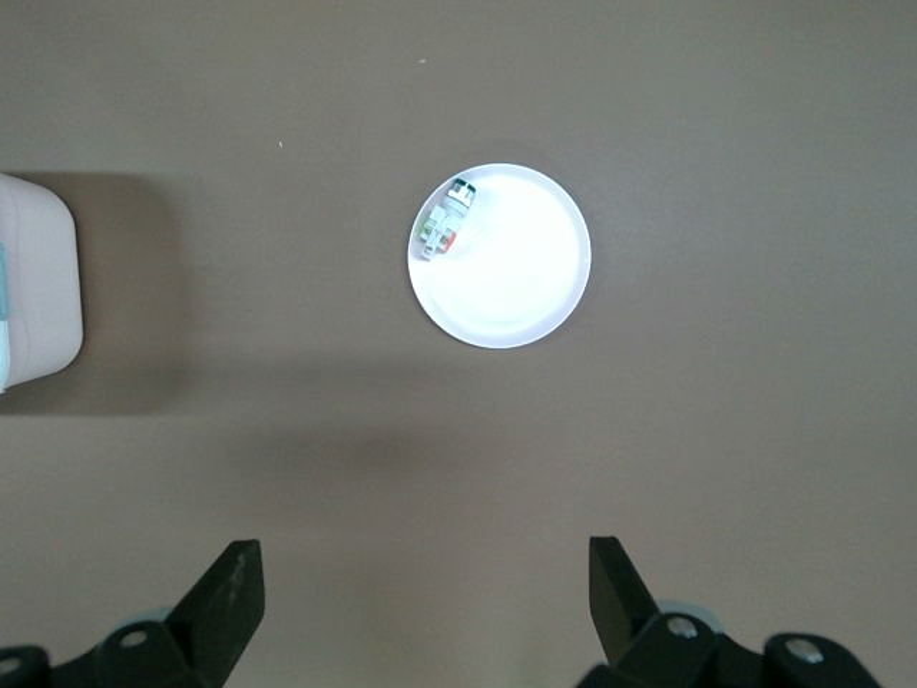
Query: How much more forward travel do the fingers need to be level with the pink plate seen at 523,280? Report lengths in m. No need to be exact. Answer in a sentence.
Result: Ignoring sideways offset, the pink plate seen at 523,280 is ahead of the fingertips along the approach axis by 0.43 m.
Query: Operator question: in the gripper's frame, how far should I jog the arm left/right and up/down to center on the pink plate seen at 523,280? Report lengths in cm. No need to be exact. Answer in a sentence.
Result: The sideways and vertical offset from the gripper's axis to the pink plate seen at 523,280 is 8 cm to the right and 8 cm up.
